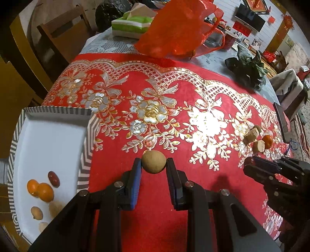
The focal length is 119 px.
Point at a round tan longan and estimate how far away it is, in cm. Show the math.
Location: (153, 161)
Opposite edges: (141, 161), (165, 161)
Size in the image = 165 − 141 = 24 px
Real size ≈ 2.4 cm
Distance from the camera = focal length × real size / size in the image = 119 × 2.4 / 24 = 11.9 cm
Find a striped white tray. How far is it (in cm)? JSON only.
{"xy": [85, 155], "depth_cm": 14.0}
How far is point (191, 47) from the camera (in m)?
0.207
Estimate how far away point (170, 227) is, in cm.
13.6
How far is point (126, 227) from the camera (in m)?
0.132
